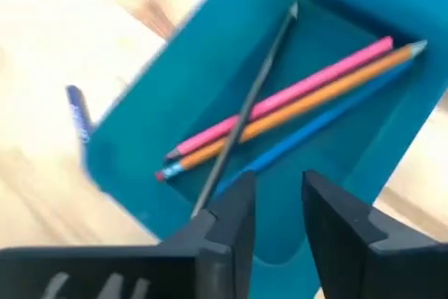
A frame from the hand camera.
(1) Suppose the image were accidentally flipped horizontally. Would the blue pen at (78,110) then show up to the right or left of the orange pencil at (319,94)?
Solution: right
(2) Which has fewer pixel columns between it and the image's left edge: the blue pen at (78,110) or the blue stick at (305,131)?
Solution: the blue pen
